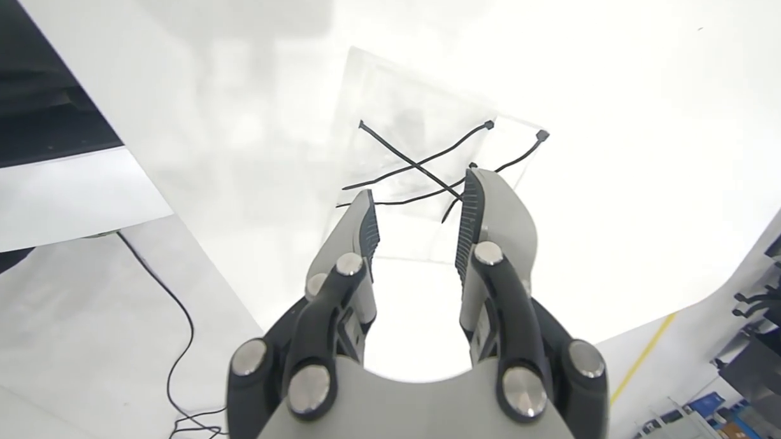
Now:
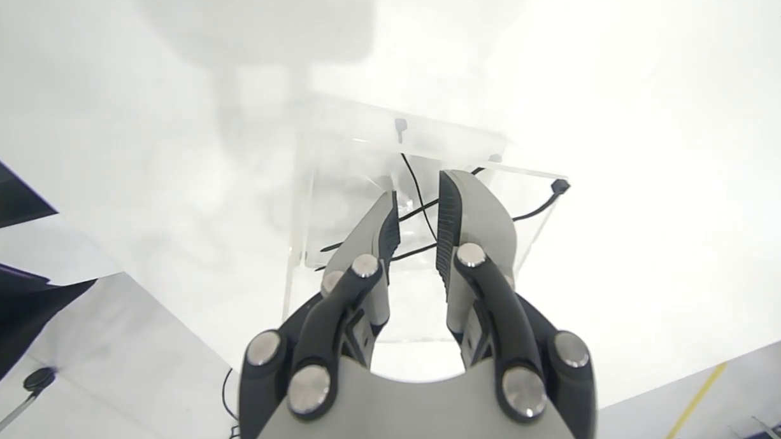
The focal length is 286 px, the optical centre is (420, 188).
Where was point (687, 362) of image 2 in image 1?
[618, 321]
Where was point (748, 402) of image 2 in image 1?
[665, 384]
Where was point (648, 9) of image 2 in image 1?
[609, 12]
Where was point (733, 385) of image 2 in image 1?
[654, 368]
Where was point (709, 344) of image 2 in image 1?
[636, 304]
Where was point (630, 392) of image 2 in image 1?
hidden
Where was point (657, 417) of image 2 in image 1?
hidden
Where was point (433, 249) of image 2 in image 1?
[429, 198]
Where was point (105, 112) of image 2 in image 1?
[169, 37]
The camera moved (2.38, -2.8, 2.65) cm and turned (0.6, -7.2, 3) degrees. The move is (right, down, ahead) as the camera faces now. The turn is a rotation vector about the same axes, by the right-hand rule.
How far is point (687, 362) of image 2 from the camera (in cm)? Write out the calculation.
In image 1: (618, 321)
Lens distortion: small
With the camera's turn undone = (618, 321) rotated by (-0.6, 7.2, -3) degrees = (686, 326)
Disparity in y = 326 - 362 = -36 px
Pixels from centre = 326 - 188 = 138 px
Depth = (focal length * move down - pixels from centre * move ahead) / disparity = (286 * (-2.8) - 138 * 2.65) / (-36) = (-800.8 - 365.7) / (-36) = -1166.5 / (-36) = 32.4 cm
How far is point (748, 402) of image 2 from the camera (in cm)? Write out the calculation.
In image 1: (665, 384)
Lens distortion: small
With the camera's turn undone = (665, 384) rotated by (-0.6, 7.2, -3) degrees = (750, 399)
Disparity in y = 399 - 402 = -3 px, too small to triangulate
Depth ~ 264.1 cm
